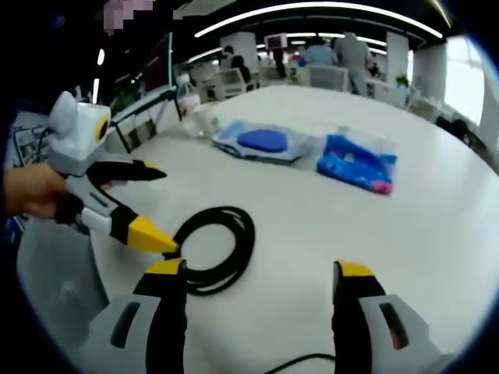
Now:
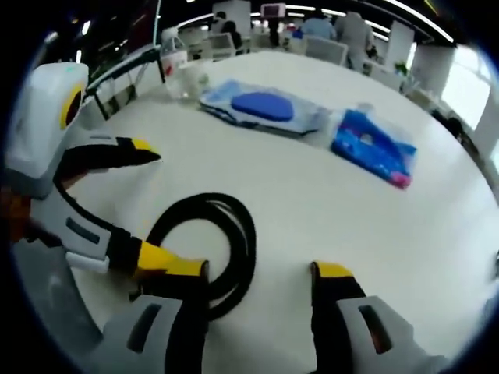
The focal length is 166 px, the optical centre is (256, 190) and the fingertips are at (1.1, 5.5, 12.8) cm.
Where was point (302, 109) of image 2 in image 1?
[294, 140]
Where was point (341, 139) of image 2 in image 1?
[326, 160]
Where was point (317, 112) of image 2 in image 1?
[306, 141]
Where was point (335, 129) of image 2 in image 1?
[321, 153]
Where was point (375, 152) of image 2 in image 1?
[356, 167]
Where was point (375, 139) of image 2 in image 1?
[356, 155]
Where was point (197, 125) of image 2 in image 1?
[210, 159]
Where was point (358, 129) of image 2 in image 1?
[340, 150]
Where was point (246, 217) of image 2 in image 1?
[246, 221]
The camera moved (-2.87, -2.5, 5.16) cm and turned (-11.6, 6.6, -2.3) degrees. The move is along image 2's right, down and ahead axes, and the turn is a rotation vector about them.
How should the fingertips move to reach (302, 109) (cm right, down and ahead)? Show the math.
Same point in image 1: (294, 140)
Lens distortion: too large to triangulate
Estimated depth: about 24.0 cm
Right of the camera: about 7.5 cm
Down from the camera: about -13.2 cm
From the fingertips = (right, down, depth) - fingertips = (7.5, -13.2, 24.0) - (1.1, 5.5, 12.8) = (6.4, -18.7, 11.2) cm
If I closed now, would that point be between the fingertips? no
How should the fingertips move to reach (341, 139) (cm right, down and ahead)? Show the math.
Same point in image 1: (326, 160)
Lens distortion: too large to triangulate
Estimated depth: about 19.5 cm
Right of the camera: about 11.4 cm
Down from the camera: about -6.9 cm
From the fingertips = (right, down, depth) - fingertips = (11.4, -6.9, 19.5) - (1.1, 5.5, 12.8) = (10.3, -12.4, 6.7) cm
If I closed now, would that point be between the fingertips? no
